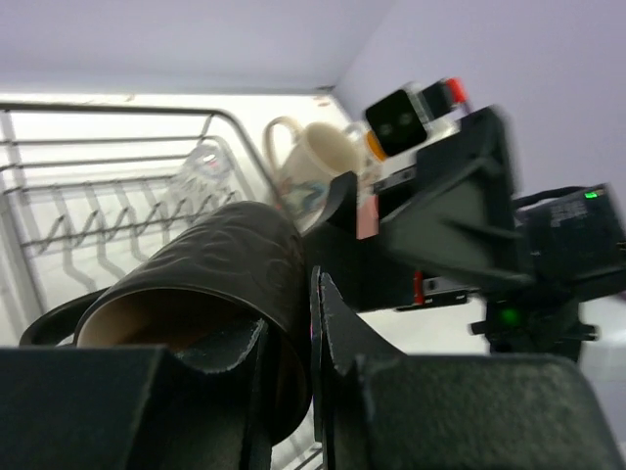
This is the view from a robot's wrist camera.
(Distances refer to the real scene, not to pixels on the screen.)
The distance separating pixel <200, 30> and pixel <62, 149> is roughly 0.269 m.
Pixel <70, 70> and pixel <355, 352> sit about 0.601 m from each other.
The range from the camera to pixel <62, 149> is 0.438 m.
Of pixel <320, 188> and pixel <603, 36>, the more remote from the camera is pixel <603, 36>.
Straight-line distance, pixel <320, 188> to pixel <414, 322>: 0.273 m.
